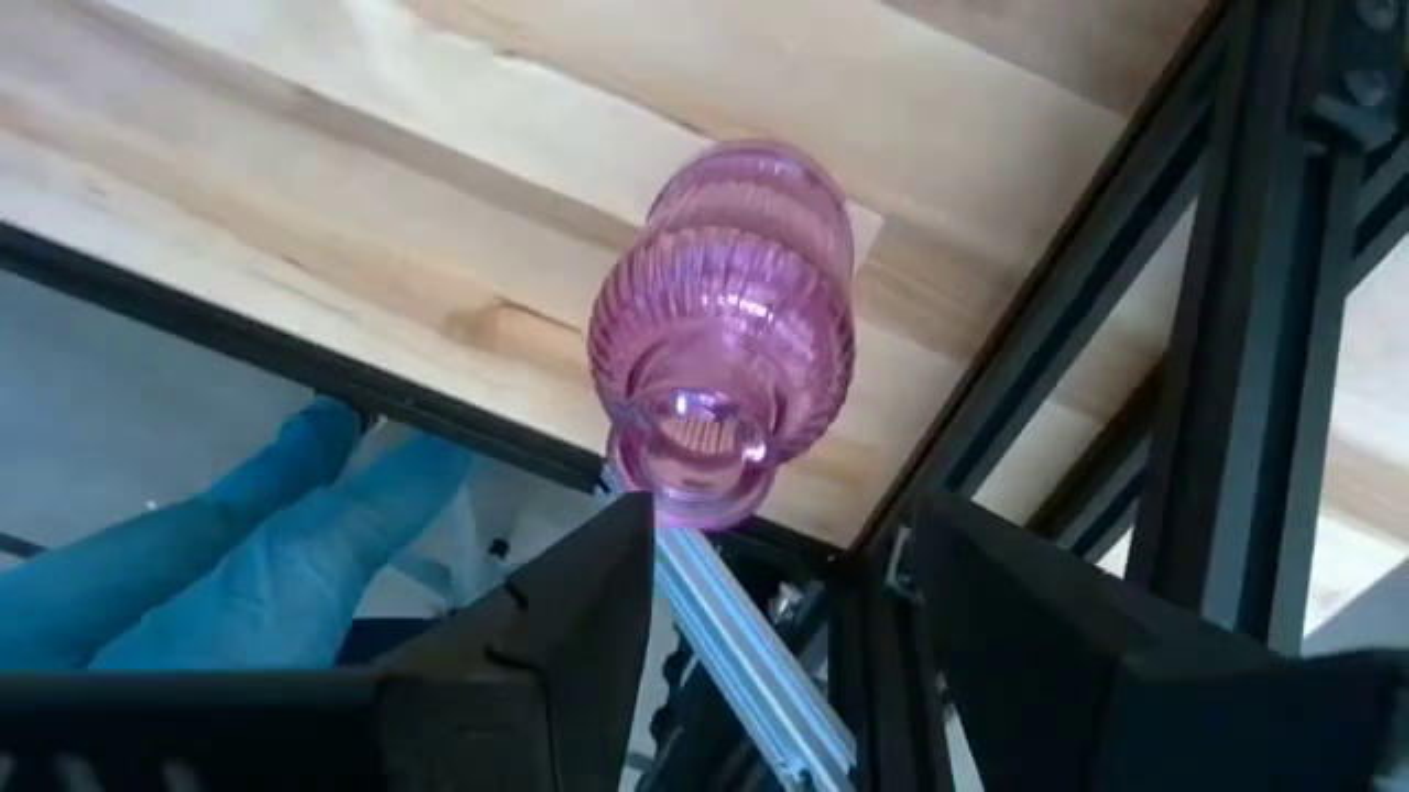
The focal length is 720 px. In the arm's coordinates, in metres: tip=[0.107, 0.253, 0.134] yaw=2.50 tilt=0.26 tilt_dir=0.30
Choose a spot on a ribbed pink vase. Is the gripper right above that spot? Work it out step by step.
Ribbed pink vase: at (723, 309)
Where the gripper would land: (823, 219)
Gap right in the picture: about -0.017 m
Gap up in the picture: about 0.015 m (measured in the arm's xy plane; from this camera angle, the point appears below the landing spot)
Picture right, in the arm's axes = (cos(yaw), sin(yaw)) = (cos(2.50), sin(2.50)) = (-0.801, 0.598)
Picture up, in the arm's axes = (-sin(yaw), cos(yaw)) = (-0.598, -0.801)
Move = gap right * picture right + gap up * picture up = -0.017 * (-0.801, 0.598) + 0.015 * (-0.598, -0.801) = (0.005, -0.022) m
New position = tip + move = (0.107, 0.253) + (0.005, -0.022) = (0.112, 0.231) m
Length of the move = sqrt(0.005^2 + (-0.022)^2) = 0.023 m
Lined up (within 0.02 m)? 0.023 >= 0.02, so no
